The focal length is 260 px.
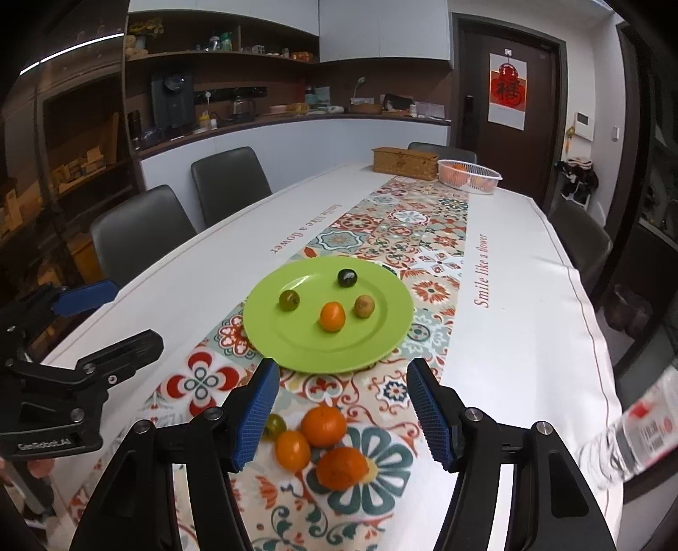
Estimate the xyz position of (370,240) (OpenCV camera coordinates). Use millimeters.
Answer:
(55, -103, 512)

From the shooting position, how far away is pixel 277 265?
0.45 m

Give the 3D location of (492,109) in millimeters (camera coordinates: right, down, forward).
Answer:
(1256, -1541, 1530)

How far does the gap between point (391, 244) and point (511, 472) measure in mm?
430

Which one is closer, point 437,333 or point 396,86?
point 437,333

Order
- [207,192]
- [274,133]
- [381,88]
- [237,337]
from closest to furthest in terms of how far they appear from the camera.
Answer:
[237,337] → [207,192] → [274,133] → [381,88]

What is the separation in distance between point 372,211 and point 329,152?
150.0cm

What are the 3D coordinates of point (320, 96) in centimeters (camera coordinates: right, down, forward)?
(-21.3, -179.9, 191.5)

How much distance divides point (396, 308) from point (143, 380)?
35.0 cm

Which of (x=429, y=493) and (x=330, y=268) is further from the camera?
(x=330, y=268)

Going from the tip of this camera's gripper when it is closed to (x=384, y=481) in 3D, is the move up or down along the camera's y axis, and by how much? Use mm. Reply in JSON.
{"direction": "down", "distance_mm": 127}

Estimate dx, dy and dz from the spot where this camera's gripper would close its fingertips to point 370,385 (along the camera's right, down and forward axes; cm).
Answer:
(2.8, 6.1, 13.3)

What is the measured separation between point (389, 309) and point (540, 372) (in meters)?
0.22

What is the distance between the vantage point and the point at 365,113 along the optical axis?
1.74m

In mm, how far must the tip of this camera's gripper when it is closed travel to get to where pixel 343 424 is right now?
104

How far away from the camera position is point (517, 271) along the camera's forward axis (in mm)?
428

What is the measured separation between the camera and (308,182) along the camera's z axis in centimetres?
87.0

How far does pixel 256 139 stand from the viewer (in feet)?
3.86

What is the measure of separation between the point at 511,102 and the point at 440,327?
2.34 metres

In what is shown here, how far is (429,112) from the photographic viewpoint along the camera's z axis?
162.6 cm

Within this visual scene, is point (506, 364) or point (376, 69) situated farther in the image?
point (376, 69)

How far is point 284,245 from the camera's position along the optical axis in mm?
502

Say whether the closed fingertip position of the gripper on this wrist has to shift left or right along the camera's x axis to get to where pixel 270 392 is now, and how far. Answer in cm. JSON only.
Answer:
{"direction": "left", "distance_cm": 3.3}

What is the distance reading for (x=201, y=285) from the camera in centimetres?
40.8

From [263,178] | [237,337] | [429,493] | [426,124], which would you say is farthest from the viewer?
[426,124]

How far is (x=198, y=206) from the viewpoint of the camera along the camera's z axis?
1.00 metres

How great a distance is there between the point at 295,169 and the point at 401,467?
1688 mm
